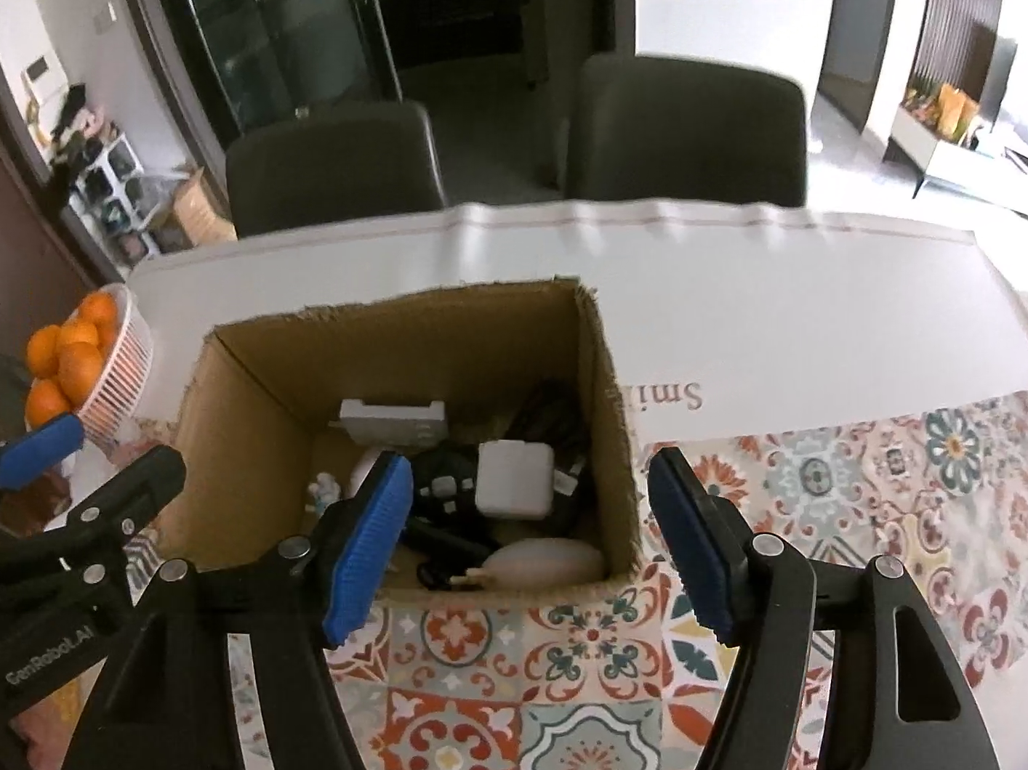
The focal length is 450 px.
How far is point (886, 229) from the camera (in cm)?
44.3
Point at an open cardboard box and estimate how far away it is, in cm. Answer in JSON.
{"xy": [603, 365], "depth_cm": 19.9}
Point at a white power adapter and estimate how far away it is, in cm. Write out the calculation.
Position in the image: (513, 479)
Edge pixels: (477, 477), (552, 483)
Size in the image = sqrt((552 - 477)^2 + (483 - 477)^2) = 75 px
Real size ≈ 4.3 cm
Distance from the camera = focal length * real size / size in the image = 450 * 4.3 / 75 = 25.8 cm
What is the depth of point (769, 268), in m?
0.420
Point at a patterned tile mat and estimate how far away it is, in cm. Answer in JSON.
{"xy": [848, 495], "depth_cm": 27.4}
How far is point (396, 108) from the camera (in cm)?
49.6
